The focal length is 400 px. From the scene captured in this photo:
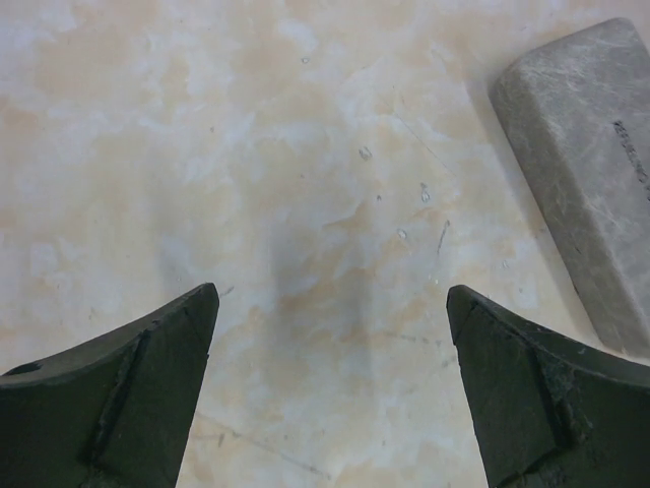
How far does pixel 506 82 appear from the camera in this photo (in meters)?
0.199

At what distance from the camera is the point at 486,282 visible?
20.9 cm

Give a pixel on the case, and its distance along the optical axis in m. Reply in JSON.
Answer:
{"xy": [594, 173], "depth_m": 0.183}

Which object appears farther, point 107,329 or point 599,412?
point 107,329

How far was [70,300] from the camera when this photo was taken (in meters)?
0.199

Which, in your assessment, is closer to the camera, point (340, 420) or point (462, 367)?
point (462, 367)

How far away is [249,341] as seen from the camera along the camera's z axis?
201 millimetres

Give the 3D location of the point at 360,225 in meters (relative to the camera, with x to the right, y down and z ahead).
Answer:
(0.016, -0.010, 0.209)

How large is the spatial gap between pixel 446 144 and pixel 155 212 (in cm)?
15.9

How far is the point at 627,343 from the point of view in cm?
18.9

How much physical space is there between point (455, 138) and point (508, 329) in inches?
5.67

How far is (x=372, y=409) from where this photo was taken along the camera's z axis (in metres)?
0.200

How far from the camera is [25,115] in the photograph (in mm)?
207

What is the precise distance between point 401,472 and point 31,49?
11.58 inches

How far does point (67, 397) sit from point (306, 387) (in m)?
0.145

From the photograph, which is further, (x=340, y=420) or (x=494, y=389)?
(x=340, y=420)

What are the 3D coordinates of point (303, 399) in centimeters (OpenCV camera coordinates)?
(-1.4, 7.8, 19.9)

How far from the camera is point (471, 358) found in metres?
0.124
